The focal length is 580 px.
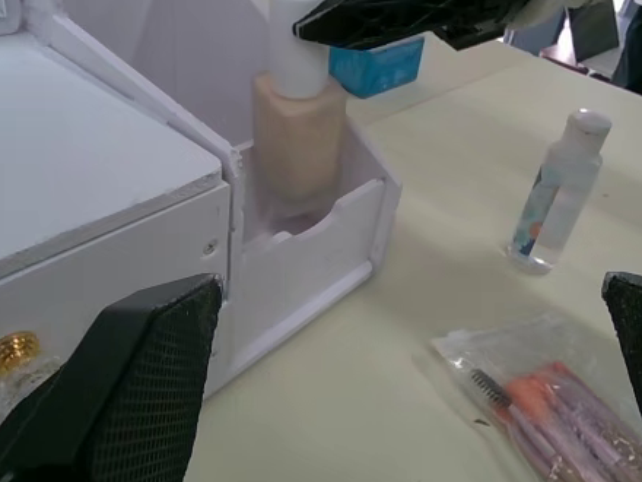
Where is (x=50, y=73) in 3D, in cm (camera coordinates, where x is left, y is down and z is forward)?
(10.2, -6.3, 22.1)

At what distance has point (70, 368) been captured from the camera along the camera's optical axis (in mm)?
68

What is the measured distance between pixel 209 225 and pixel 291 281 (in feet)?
0.246

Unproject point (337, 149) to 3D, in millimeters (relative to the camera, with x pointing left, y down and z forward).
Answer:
(-8, -43, 270)

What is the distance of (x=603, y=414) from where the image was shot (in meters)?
0.271

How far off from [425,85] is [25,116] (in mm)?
437

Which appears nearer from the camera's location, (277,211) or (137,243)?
(137,243)

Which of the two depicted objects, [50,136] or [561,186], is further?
[561,186]

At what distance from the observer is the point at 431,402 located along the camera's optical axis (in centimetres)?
27.2

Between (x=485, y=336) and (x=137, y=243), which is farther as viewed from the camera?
(x=485, y=336)

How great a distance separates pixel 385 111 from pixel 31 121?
35.8cm

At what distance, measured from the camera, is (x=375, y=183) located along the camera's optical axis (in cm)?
28.4

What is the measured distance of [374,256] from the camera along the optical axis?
306mm

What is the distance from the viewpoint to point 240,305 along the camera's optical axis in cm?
23.4

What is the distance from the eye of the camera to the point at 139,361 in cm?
7.0

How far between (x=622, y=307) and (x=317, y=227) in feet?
0.582

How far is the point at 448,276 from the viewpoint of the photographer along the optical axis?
1.131 ft

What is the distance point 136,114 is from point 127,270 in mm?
64

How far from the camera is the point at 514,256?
1.175 ft

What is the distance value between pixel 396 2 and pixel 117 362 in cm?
18.6

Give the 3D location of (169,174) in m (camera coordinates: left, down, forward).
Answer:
(0.046, -0.020, 0.178)
